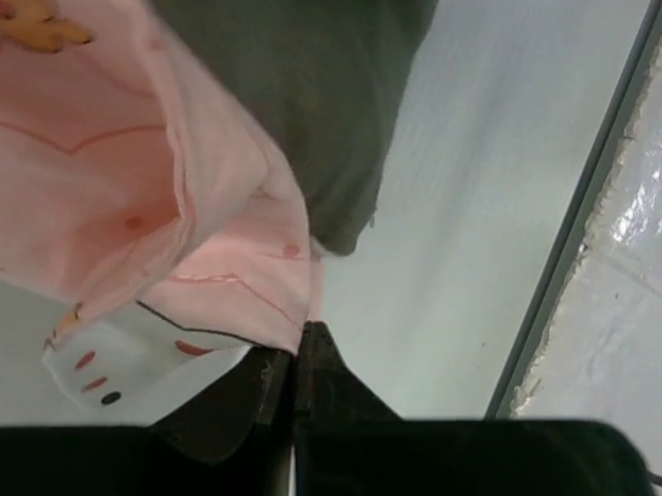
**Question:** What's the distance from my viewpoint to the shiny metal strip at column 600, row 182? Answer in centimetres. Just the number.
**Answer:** 32.1

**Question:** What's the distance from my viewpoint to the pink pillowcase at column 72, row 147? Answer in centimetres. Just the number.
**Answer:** 14.4

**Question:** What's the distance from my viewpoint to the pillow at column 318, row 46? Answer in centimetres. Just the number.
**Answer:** 19.3

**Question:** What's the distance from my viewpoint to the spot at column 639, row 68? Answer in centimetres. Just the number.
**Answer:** 31.6

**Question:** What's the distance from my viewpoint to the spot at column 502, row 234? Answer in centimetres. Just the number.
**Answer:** 28.2

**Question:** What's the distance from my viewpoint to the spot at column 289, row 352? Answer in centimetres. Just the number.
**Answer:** 11.6

